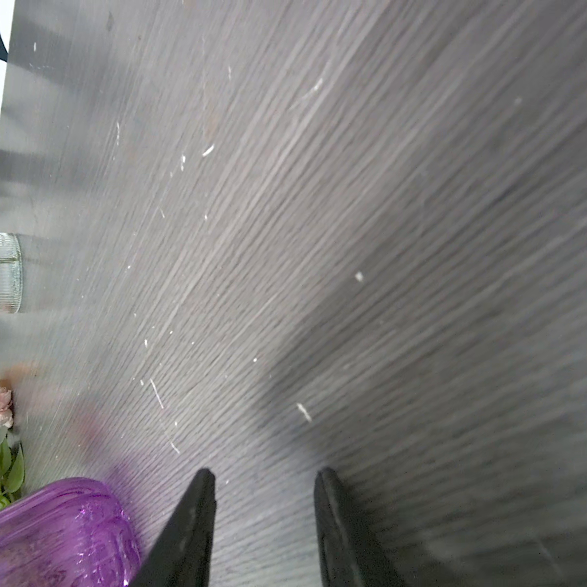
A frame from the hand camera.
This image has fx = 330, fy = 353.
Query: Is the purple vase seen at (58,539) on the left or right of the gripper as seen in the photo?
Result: left
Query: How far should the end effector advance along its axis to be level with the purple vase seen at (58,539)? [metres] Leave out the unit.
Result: 0.039
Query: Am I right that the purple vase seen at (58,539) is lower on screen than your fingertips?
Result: yes
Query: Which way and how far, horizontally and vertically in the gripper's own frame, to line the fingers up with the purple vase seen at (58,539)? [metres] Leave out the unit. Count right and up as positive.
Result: -0.111, -0.096
